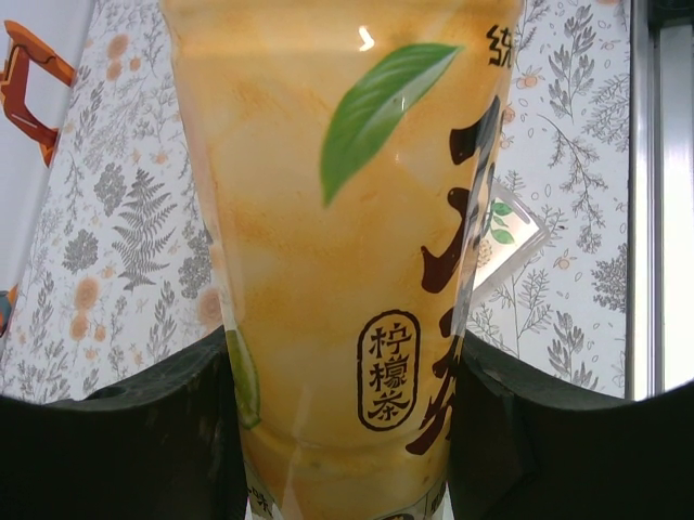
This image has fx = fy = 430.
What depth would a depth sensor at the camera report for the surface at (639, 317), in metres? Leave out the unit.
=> 0.317
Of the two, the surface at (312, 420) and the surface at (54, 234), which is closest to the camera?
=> surface at (312, 420)
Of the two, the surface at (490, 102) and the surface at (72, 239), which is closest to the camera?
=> surface at (490, 102)
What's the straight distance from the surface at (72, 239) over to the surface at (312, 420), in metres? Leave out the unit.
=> 0.596
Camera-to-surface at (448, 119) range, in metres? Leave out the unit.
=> 0.058
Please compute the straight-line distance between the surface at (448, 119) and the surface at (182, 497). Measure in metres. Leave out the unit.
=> 0.075
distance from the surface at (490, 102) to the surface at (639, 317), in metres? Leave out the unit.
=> 0.332
